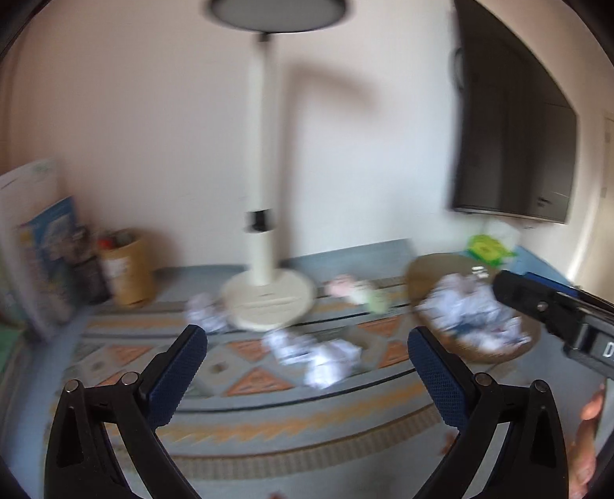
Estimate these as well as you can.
Input: Estimate the distance between the camera and the spot at (357, 163). Use a full sentence.
Output: As far as I can tell, the spot at (357, 163) is 43.7cm from the camera.
Input: What's the z-distance of the spot at (363, 436) from the camera? Use a full sentence.
Output: The camera is separated from the spot at (363, 436) by 19.5cm.
Input: How far is the spot at (306, 310) located from the spot at (218, 203)? Use a full sentence.
Output: Going straight from the spot at (306, 310) to the spot at (218, 203) covers 24.0cm.
Input: Let me know the depth of the spot at (114, 289). Use a full sentence.
Output: The estimated depth of the spot at (114, 289) from the camera is 31.9cm.
Input: Tell me the distance from the camera to the spot at (218, 203). Use a full sentence.
Output: Relative to the camera, the spot at (218, 203) sits at a depth of 40.8cm.
Input: i need the depth for the spot at (150, 215)
Use a full sentence.
Output: The depth of the spot at (150, 215) is 38.1cm.
